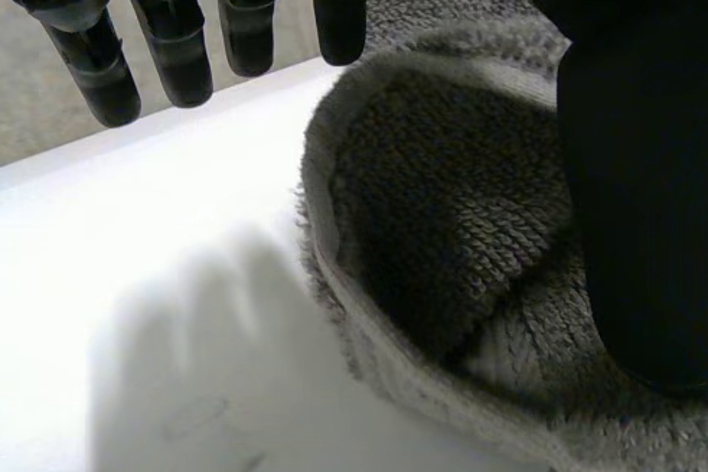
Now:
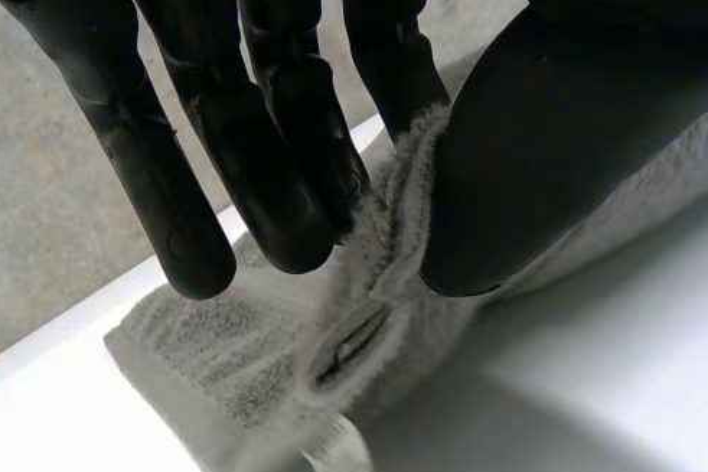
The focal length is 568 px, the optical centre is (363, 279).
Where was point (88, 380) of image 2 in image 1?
out of view
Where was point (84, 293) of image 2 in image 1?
[1, 161]
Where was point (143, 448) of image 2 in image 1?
[53, 308]
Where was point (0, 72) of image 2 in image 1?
out of view
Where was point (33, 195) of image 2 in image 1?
out of view
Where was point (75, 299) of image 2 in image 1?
out of view
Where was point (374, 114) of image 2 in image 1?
hidden
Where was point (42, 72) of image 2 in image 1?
out of view
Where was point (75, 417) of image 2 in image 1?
out of view
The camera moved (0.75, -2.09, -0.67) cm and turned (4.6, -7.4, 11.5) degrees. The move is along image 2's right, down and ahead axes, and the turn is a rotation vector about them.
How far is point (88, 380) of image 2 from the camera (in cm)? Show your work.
Same point in image 1: out of view, so can't triangulate
Estimated depth ~ 36.0 cm
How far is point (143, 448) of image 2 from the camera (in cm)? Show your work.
Same point in image 1: (53, 308)
Lens distortion: small
Corrected for the turn = (53, 308) rotated by (-4.6, 7.4, -11.5) degrees = (155, 402)
Disparity in y = 402 - 448 = -46 px
Pixels from centre = 402 - 279 = 123 px
Depth = (focal length * move down - pixels from centre * move ahead) / disparity = (568 * (-2.09) - 123 * (-0.67)) / (-46) = (-1187.12 - (-82.41)) / (-46) = -1104.71 / (-46) = 24.0 cm
